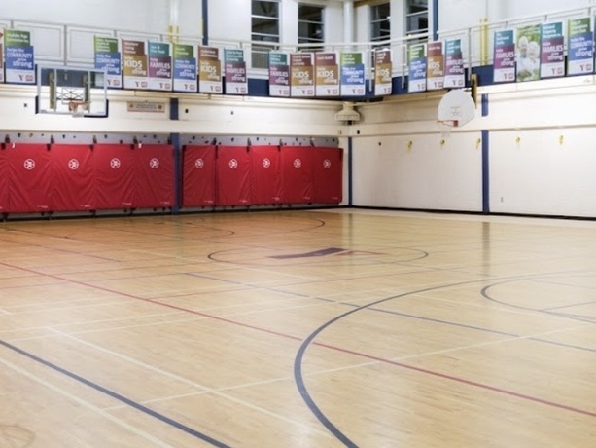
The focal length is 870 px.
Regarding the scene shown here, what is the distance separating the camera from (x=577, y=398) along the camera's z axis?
18.9 feet

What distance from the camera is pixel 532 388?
6013 millimetres

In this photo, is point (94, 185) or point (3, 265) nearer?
point (3, 265)

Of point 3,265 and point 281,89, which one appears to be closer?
point 3,265

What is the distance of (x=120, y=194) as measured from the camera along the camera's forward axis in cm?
2632

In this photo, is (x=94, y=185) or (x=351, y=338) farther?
(x=94, y=185)

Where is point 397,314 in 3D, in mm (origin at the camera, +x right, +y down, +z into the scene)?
(1018, 922, 9024)

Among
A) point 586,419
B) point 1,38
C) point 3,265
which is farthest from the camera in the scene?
point 1,38

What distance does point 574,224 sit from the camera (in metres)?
22.8

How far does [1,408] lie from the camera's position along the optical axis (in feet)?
18.2

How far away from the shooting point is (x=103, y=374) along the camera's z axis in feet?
21.2

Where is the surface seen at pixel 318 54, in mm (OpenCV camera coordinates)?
(639, -5319, 27251)

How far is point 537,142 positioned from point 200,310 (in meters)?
17.6

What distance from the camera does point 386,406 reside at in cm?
558

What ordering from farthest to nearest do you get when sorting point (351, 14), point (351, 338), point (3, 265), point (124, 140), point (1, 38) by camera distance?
point (351, 14) > point (124, 140) > point (1, 38) > point (3, 265) > point (351, 338)

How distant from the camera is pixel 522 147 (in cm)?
2524

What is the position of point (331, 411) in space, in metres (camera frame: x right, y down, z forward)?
(0.20, 1.16, 5.46)

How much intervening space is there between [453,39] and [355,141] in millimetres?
6549

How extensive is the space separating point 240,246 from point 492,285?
6848 millimetres

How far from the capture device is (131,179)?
26.5 metres

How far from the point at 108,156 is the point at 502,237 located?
12.5 metres

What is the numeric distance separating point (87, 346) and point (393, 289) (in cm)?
444

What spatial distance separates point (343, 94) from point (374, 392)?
72.2 ft
